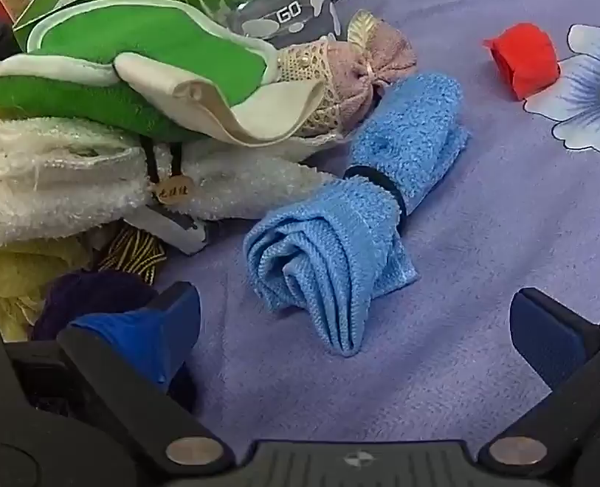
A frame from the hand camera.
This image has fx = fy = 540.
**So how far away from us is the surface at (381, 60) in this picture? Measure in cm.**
26.2 centimeters

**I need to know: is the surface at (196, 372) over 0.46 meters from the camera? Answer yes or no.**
no

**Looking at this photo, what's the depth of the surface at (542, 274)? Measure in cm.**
18.7 centimeters

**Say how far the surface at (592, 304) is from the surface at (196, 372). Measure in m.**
0.154 meters

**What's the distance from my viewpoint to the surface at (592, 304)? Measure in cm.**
17.2 centimeters

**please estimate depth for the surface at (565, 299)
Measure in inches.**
7.0 inches

